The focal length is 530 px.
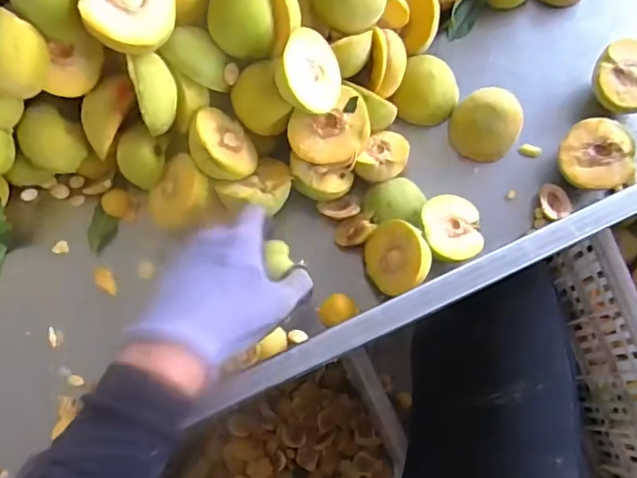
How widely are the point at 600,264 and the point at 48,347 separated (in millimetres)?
598

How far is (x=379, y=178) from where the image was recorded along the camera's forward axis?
0.461 metres

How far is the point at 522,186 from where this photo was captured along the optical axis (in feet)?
1.608

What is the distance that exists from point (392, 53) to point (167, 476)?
58.3cm

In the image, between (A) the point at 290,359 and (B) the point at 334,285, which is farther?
(B) the point at 334,285

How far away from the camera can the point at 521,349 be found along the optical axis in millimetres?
457

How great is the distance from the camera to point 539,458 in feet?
1.435

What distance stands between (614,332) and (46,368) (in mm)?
639

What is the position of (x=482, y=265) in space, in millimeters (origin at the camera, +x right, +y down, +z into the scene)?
(131, 23, 420)

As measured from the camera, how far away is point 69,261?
0.479 metres

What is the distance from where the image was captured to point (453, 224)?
1.455 feet

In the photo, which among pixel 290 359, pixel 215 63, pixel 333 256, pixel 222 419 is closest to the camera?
pixel 290 359

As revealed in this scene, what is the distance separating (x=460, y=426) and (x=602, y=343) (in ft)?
1.049

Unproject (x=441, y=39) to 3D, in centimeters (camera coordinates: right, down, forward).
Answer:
(12.2, -18.9, 54.7)

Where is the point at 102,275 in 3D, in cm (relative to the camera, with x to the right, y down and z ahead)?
(-18.7, 3.5, 47.1)

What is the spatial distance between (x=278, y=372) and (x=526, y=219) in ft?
0.864

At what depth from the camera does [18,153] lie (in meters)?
0.475

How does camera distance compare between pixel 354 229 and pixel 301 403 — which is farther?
pixel 301 403

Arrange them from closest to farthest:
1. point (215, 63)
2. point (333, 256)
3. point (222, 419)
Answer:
point (215, 63), point (333, 256), point (222, 419)

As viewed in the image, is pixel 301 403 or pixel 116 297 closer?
pixel 116 297

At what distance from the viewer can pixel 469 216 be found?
17.77 inches

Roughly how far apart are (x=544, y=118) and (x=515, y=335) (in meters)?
0.209

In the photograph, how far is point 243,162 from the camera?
0.449m
